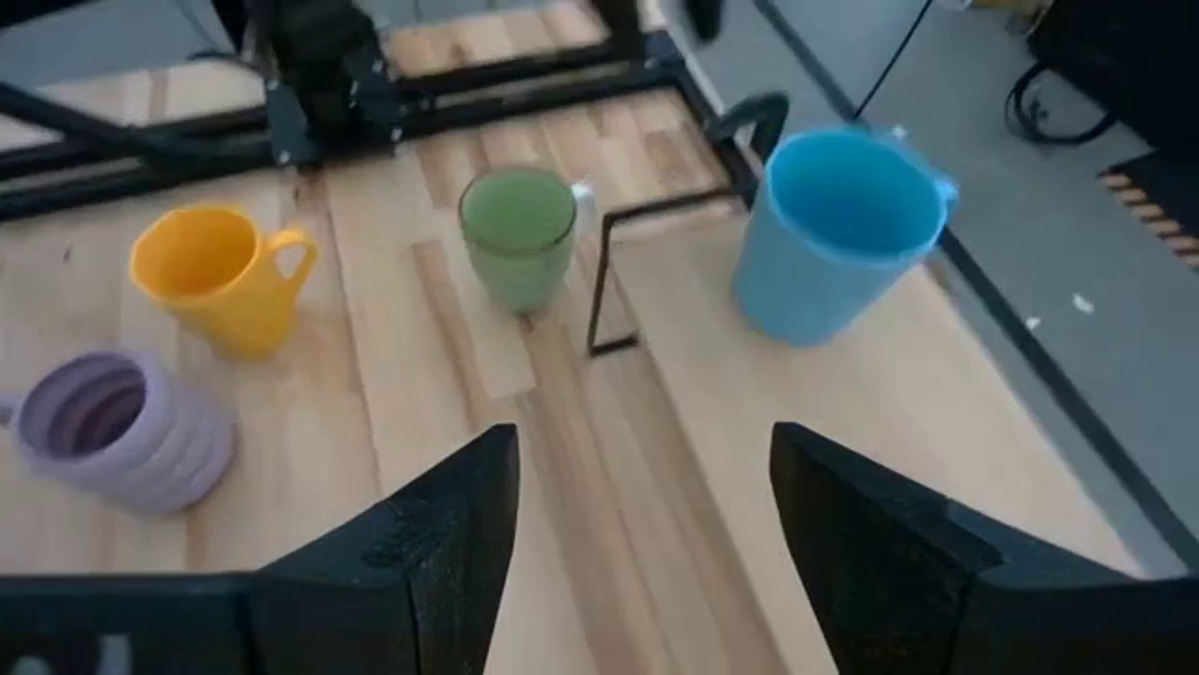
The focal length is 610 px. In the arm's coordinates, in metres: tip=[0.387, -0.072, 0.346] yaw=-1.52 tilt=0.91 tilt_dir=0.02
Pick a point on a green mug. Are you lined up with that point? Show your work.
Green mug: pixel (521, 209)
Where the gripper would land if lowered straight down: (592, 643)
Gap right in the image ≈ -0.063 m
Gap up in the image ≈ 0.305 m
Image right, in the arm's axes = (cos(yaw), sin(yaw)) = (cos(-1.52), sin(-1.52)) = (0.051, -0.999)
Image up, in the arm's axes = (-sin(yaw), cos(yaw)) = (0.999, 0.051)
Move = gap right × image right + gap up × image up = -0.063 × (0.051, -0.999) + 0.305 × (0.999, 0.051) = (0.301, 0.078) m
Target = tip + move = (0.387, -0.072) + (0.301, 0.078) = (0.688, 0.006) m
Distance to move = √(0.301² + 0.078²) = 0.311 m
Lined up (within 0.02 m)? 0.311 ≥ 0.02, so no
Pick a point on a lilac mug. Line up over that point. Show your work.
Lilac mug: pixel (105, 409)
Where the gripper would land if lowered straight down: (592, 643)
Gap right in the image ≈ -0.329 m
Gap up in the image ≈ 0.130 m
Image right, in the arm's axes = (cos(yaw), sin(yaw)) = (cos(-1.52), sin(-1.52)) = (0.051, -0.999)
Image up, in the arm's axes = (-sin(yaw), cos(yaw)) = (0.999, 0.051)
Move = gap right × image right + gap up × image up = -0.329 × (0.051, -0.999) + 0.130 × (0.999, 0.051) = (0.113, 0.335) m
Target = tip + move = (0.387, -0.072) + (0.113, 0.335) = (0.500, 0.263) m
Distance to move = √(0.113² + 0.335²) = 0.354 m
Lined up already (within 0.02 m)? 0.354 ≥ 0.02, so no
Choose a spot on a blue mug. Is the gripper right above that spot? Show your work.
Blue mug: pixel (855, 203)
Where the gripper would land if lowered straight down: (592, 643)
Gap right in the image ≈ 0.139 m
Gap up in the image ≈ 0.204 m
Image right, in the arm's axes = (cos(yaw), sin(yaw)) = (cos(-1.52), sin(-1.52)) = (0.051, -0.999)
Image up, in the arm's axes = (-sin(yaw), cos(yaw)) = (0.999, 0.051)
Move = gap right × image right + gap up × image up = 0.139 × (0.051, -0.999) + 0.204 × (0.999, 0.051) = (0.211, -0.128) m
Target = tip + move = (0.387, -0.072) + (0.211, -0.128) = (0.598, -0.200) m
Distance to move = √(0.211² + (-0.128)²) = 0.247 m
Lined up (within 0.02 m)? 0.247 ≥ 0.02, so no
